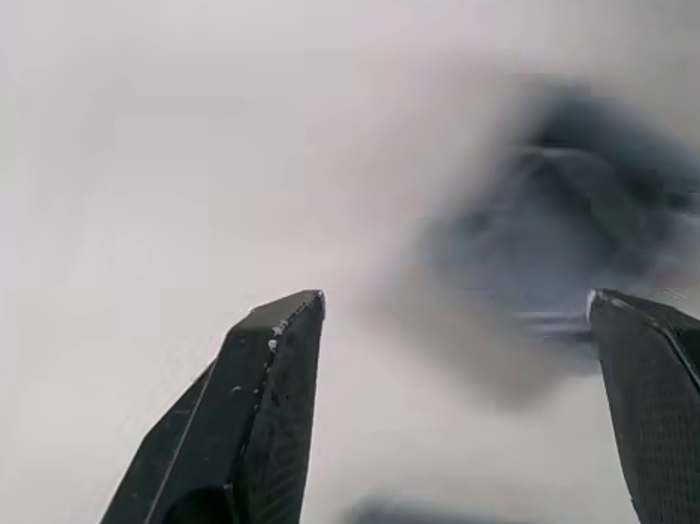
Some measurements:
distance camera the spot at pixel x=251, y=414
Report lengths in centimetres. 6.4
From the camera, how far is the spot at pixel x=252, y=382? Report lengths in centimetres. 6.7
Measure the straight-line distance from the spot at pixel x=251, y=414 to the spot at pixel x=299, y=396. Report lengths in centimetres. 1.7
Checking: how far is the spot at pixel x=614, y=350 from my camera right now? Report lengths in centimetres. 8.9
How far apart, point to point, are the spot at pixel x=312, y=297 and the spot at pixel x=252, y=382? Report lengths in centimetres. 3.3
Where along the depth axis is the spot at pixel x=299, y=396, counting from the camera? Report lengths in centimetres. 8.0
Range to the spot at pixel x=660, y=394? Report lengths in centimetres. 7.1
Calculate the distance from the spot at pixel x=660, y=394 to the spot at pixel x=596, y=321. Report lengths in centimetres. 2.8
